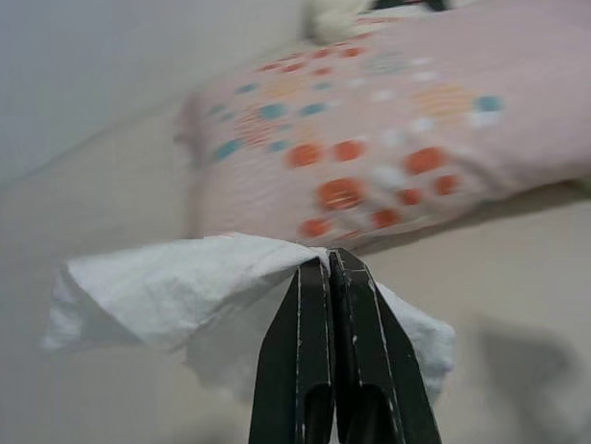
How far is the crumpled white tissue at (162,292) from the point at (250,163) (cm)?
Measured point to point, the crumpled white tissue at (162,292) and the point at (250,163) are 32.1 cm apart.
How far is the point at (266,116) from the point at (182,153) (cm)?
Measured point to point, the point at (266,116) and the point at (182,153) are 28.5 cm apart.
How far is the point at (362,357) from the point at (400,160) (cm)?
Measured point to point, the point at (362,357) and the point at (400,160) are 33.7 cm apart.
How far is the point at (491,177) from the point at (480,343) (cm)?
Measured point to point, the point at (491,177) and the point at (480,343) are 16.5 cm apart.
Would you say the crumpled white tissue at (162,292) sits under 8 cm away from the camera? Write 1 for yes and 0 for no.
0
